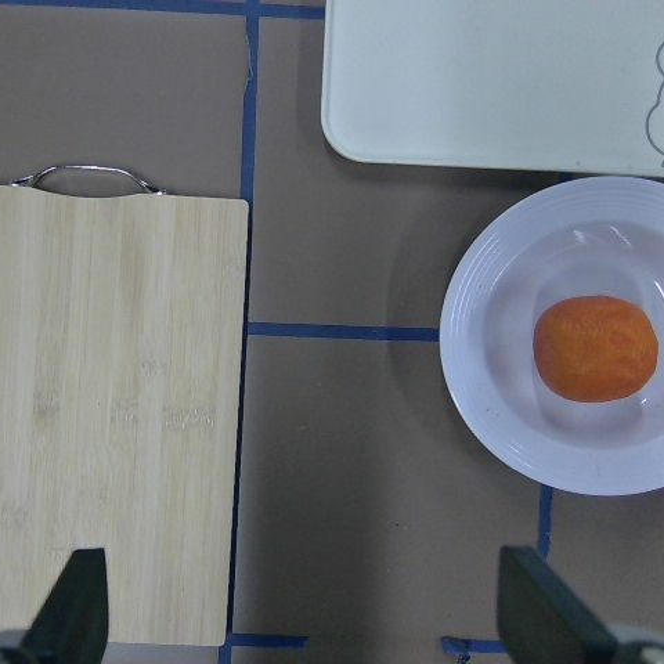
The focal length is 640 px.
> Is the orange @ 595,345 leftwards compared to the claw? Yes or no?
No
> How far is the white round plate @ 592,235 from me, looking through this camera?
46.4 cm
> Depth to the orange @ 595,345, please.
43.3 cm
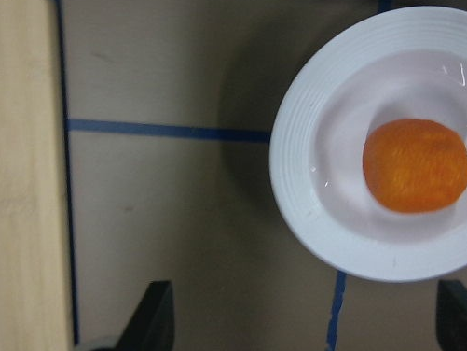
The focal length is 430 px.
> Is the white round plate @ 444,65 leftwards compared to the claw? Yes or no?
No
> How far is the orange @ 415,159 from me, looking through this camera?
30.2 cm
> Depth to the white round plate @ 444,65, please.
32.0 cm
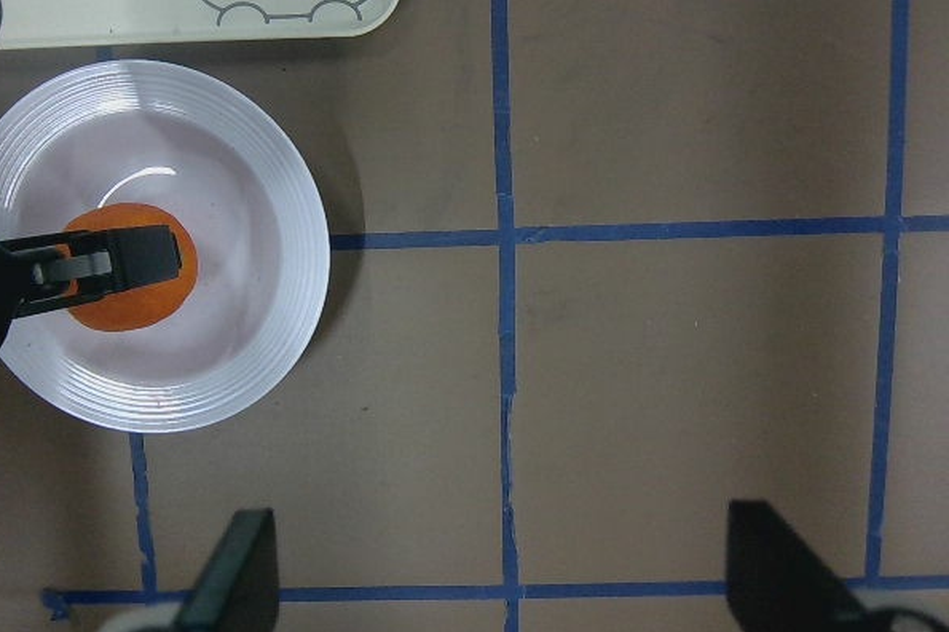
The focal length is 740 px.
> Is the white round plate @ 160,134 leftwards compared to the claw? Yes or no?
Yes
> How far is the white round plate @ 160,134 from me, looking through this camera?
43.7 cm
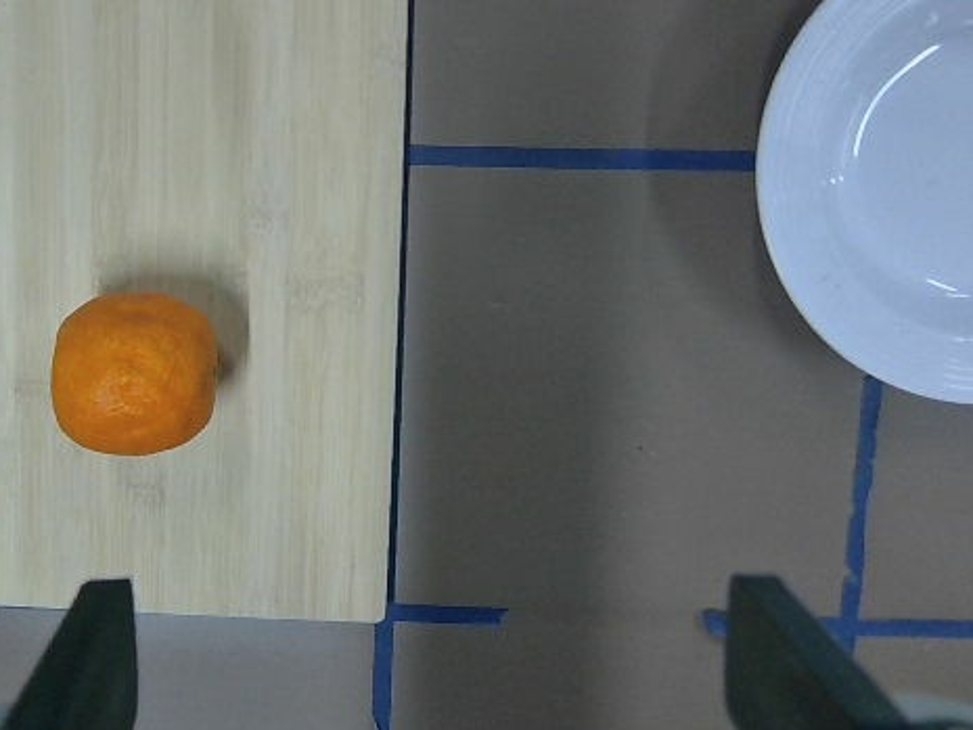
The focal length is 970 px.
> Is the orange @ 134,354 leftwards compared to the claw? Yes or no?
Yes
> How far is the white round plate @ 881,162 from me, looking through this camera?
46.4 cm
